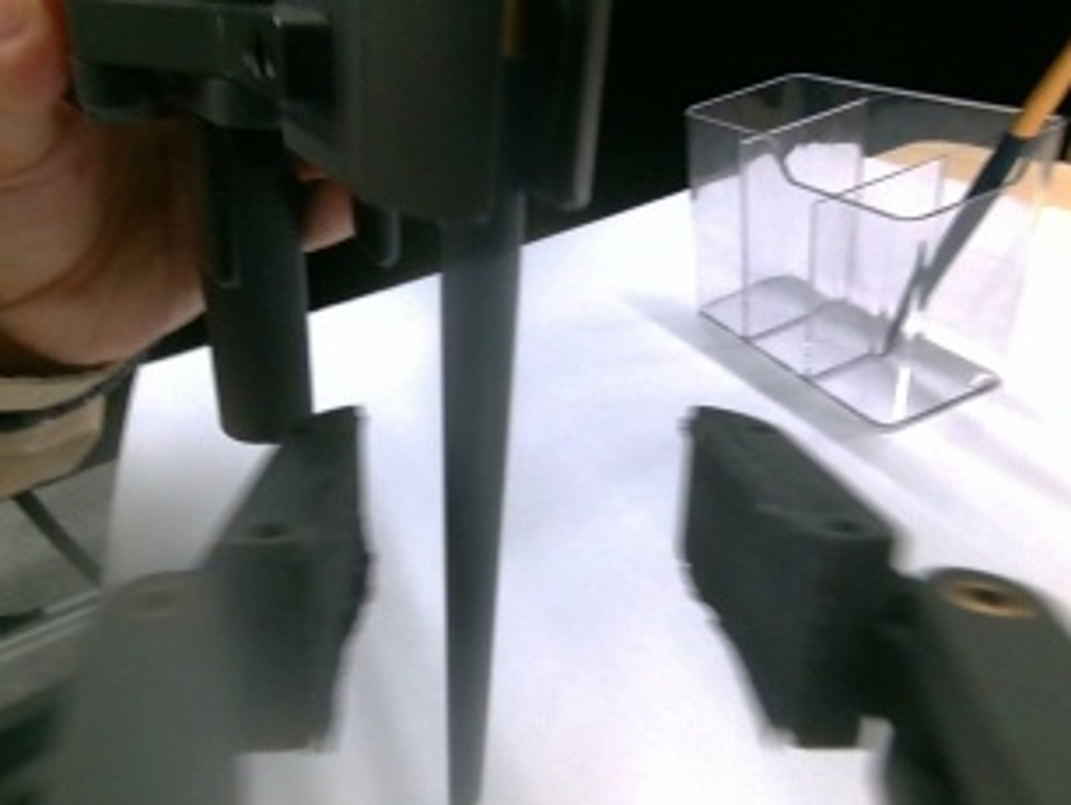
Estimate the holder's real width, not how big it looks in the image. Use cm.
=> 12.6
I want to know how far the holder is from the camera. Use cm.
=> 26.2
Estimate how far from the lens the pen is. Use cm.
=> 23.5
